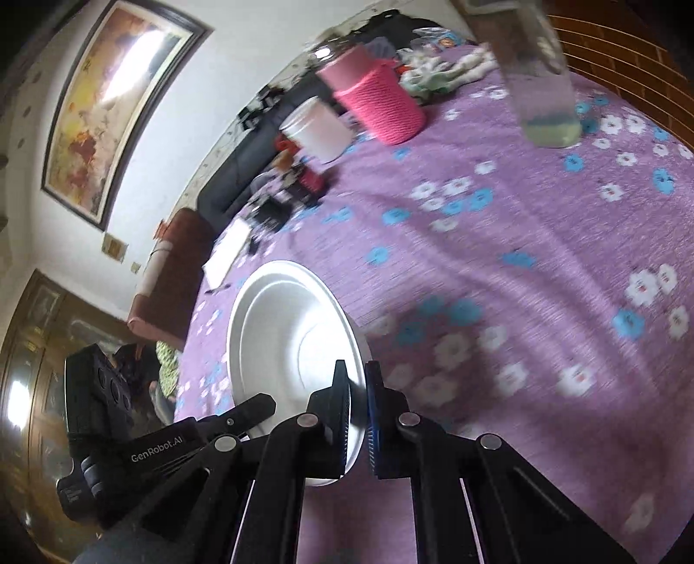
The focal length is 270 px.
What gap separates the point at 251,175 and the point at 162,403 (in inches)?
80.82

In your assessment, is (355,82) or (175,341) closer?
(355,82)

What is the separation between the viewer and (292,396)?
18.8 centimetres

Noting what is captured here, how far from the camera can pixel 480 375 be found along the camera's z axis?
14.5cm

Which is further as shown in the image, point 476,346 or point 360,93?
point 360,93

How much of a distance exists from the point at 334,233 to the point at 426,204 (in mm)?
119

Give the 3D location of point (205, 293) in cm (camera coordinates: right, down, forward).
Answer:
(-36.6, -1.4, 58.8)

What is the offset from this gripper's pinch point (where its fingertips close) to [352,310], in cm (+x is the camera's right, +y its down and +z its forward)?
(-0.3, -2.6, 11.1)

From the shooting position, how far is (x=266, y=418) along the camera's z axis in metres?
0.177

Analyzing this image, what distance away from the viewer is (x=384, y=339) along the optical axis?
205mm

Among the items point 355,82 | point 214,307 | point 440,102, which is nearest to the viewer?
point 355,82

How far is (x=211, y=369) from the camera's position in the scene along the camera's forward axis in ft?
1.295

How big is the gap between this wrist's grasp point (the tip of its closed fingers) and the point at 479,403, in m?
0.078

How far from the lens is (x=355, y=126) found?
432 millimetres

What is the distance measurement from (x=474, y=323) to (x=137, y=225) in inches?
98.53

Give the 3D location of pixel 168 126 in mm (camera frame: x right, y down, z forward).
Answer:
(-1193, -1107, 1136)

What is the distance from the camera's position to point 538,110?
139 mm

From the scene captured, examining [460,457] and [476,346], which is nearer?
[460,457]

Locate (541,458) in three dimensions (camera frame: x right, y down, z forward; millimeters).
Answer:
(100, 86, 97)

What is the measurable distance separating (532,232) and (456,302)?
78 millimetres

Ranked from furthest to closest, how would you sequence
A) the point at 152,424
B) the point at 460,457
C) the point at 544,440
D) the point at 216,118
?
1. the point at 152,424
2. the point at 216,118
3. the point at 544,440
4. the point at 460,457

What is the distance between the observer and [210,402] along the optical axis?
357 mm

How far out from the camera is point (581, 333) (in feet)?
0.364

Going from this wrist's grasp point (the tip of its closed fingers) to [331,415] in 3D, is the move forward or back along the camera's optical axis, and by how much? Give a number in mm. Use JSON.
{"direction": "back", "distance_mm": 45}

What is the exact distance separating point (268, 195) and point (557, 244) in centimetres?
41.1

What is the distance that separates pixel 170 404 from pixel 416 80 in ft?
8.821

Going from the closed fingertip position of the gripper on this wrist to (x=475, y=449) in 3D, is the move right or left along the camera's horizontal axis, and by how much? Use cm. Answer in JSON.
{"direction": "right", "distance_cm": 3.5}
